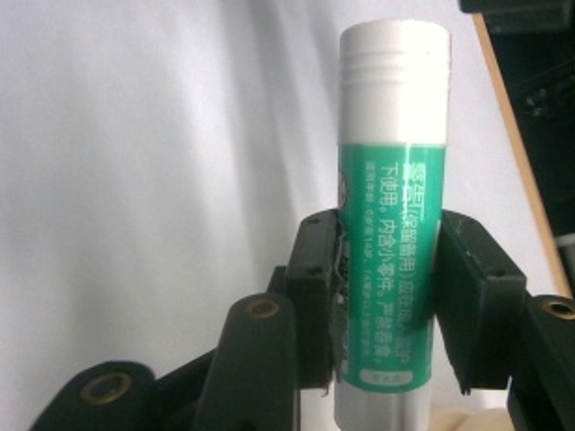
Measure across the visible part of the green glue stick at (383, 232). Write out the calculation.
Actual size ≈ 2.0 cm
Endpoints: (345, 232), (435, 233)
Size in the image = √((435 − 345)² + (233 − 232)²) = 90 px
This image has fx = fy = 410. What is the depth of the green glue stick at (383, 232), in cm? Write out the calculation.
Depth = focal length × actual size ÷ size in the image = 410 × 2.0 ÷ 90 = 9.1 cm
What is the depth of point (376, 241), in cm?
9.0
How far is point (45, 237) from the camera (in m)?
0.133
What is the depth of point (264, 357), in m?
0.058
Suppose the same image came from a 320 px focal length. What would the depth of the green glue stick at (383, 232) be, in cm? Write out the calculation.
Depth = focal length × actual size ÷ size in the image = 320 × 2.0 ÷ 90 = 7.1 cm
